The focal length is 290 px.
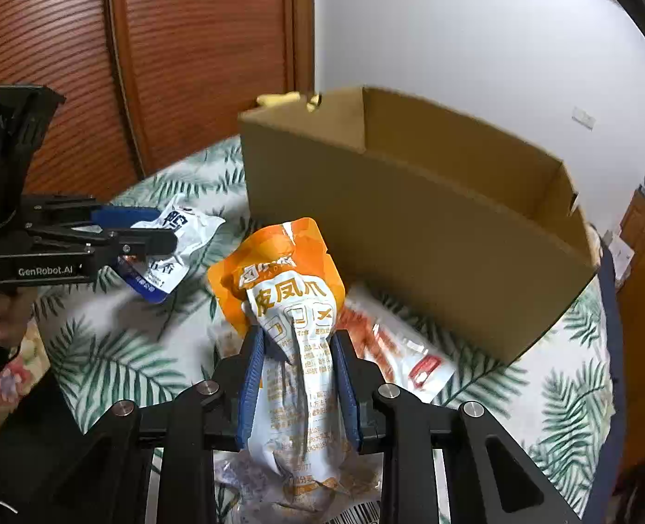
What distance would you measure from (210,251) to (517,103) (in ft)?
6.29

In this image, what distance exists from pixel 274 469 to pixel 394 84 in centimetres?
208.3

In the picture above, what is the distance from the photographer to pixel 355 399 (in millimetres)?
79

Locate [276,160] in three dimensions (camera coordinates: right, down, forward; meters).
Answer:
(-0.038, -0.087, 0.230)

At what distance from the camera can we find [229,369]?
89 mm

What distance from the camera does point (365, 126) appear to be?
0.40m

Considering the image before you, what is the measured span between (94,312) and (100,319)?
0.01 metres

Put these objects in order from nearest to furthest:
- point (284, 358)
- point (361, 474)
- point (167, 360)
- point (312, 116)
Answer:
point (361, 474) < point (284, 358) < point (167, 360) < point (312, 116)

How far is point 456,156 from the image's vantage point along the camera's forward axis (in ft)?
1.11

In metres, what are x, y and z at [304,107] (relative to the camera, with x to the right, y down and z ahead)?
(-0.017, -0.175, 0.289)

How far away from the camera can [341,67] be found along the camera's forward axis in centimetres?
174.1

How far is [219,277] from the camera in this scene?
0.476 feet

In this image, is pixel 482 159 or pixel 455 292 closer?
pixel 455 292

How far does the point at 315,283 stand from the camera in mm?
127

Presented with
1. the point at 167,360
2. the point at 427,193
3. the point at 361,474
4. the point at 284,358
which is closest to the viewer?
the point at 361,474

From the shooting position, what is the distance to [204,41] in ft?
2.07

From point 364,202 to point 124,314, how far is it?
22.9 cm

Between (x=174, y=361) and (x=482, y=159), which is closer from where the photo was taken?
(x=174, y=361)

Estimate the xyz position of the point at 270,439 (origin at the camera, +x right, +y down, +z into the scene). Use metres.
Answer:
(-0.019, 0.070, 0.096)

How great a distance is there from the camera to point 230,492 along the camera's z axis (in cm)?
12.8

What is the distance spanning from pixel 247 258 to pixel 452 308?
0.16 metres

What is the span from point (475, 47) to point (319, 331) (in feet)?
6.38

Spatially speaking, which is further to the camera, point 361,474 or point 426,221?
point 426,221
